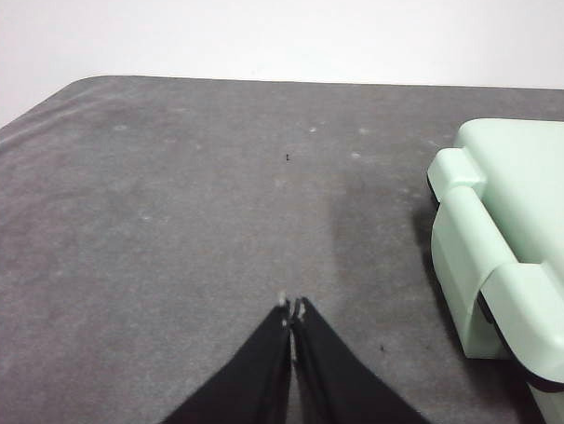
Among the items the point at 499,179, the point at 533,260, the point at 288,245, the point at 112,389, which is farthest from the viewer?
the point at 288,245

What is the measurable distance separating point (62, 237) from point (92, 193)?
0.215ft

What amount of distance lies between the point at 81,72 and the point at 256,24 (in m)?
0.295

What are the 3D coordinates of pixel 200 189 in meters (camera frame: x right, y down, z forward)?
(-0.077, -0.021, 0.400)

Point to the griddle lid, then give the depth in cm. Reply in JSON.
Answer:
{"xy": [520, 248], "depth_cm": 21.4}

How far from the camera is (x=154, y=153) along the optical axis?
46.4 centimetres

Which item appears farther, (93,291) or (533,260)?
(93,291)

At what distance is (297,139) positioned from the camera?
0.499 meters

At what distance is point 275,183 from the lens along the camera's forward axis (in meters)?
0.412

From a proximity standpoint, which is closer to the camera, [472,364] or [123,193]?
[472,364]

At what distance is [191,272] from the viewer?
0.306 m

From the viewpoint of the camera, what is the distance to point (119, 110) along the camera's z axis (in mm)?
569

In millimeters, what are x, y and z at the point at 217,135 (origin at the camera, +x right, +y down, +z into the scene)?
(-77, -91, 504)

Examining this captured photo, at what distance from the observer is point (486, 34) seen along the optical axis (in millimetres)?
632

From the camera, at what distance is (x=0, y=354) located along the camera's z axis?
24.8 cm

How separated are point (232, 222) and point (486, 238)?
0.202 metres

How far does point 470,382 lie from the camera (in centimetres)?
23.2

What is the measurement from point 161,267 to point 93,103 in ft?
1.238
